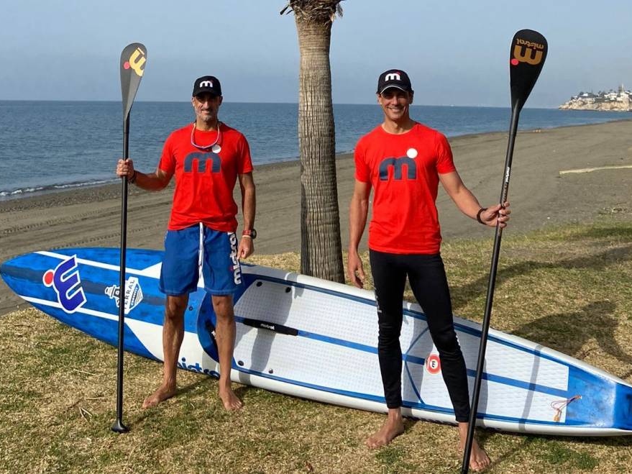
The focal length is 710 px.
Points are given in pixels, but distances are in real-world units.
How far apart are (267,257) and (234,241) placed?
14.5 ft

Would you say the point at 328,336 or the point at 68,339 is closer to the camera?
the point at 328,336

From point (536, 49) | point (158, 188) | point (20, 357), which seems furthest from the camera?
point (20, 357)

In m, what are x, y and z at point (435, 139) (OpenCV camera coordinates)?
(0.68, -0.56, 4.03)

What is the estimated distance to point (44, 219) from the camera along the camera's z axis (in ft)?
53.1

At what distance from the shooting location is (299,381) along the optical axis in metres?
5.15

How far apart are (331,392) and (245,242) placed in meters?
1.24

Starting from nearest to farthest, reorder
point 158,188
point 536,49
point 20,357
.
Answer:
point 536,49 → point 158,188 → point 20,357

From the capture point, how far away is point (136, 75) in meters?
4.83

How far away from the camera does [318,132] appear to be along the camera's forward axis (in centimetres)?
641

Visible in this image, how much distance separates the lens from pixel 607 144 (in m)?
32.8

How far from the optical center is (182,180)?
4.68m

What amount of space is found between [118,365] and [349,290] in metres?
1.75

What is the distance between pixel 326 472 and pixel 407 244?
1.44 metres

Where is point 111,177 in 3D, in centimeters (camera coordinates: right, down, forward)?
(-817, -239, 2805)

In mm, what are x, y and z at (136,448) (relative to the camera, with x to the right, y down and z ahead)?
(-1132, 1336, 4437)

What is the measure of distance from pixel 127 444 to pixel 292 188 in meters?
15.5

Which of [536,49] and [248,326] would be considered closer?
[536,49]

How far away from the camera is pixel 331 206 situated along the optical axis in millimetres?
6571

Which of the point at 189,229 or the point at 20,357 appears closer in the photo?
the point at 189,229

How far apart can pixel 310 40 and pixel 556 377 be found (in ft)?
11.6

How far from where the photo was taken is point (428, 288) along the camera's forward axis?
410cm

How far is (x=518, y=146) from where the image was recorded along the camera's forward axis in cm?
3406
